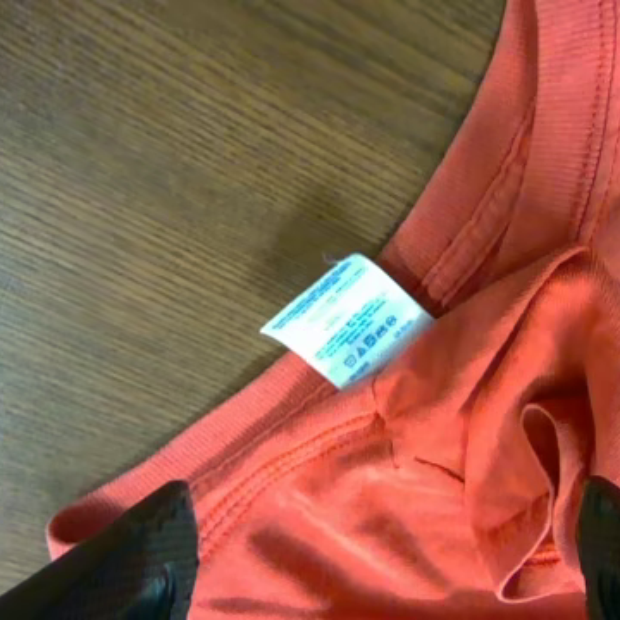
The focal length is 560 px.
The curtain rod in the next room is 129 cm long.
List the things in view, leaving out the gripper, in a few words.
Red garment, white label, brown wood-grain surface
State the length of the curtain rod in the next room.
The curtain rod is 129 cm long.
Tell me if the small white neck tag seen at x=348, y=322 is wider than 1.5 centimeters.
Yep.
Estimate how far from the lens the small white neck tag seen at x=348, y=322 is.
~15.4 centimeters.
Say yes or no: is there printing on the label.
Yes, there is.
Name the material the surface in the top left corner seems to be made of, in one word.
Wood
